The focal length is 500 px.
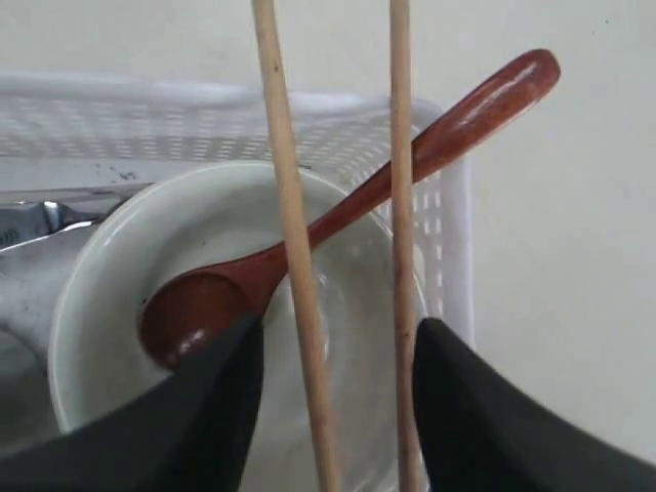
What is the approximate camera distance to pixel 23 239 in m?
0.210

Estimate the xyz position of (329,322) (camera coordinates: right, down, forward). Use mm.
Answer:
(1, 43, 226)

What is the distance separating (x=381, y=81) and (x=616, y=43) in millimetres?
161

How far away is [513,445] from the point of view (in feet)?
0.220

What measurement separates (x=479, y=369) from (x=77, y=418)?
0.448 ft

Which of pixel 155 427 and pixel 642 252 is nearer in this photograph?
pixel 155 427

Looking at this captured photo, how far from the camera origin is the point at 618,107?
0.311m

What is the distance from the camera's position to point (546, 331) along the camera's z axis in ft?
0.946

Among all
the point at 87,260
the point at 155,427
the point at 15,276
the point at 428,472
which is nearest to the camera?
the point at 155,427

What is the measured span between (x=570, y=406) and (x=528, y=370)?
3.6 cm

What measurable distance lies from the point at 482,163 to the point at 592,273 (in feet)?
0.316

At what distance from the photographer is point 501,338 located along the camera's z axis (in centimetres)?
27.9

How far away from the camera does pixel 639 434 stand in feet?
1.003

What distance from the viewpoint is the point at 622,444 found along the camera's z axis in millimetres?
301

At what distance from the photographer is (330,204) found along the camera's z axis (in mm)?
185

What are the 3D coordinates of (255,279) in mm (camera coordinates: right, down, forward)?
(-27, 20, 193)

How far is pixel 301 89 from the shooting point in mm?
248

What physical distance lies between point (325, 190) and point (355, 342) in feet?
0.240

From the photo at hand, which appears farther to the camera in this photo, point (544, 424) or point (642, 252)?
point (642, 252)

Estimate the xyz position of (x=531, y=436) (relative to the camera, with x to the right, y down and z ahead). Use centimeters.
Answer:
(2.8, 2.9, 7.0)

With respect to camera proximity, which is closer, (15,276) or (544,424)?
(544,424)

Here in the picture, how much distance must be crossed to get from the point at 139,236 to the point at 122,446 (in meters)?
0.132

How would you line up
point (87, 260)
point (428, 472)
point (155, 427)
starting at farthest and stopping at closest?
point (87, 260)
point (428, 472)
point (155, 427)
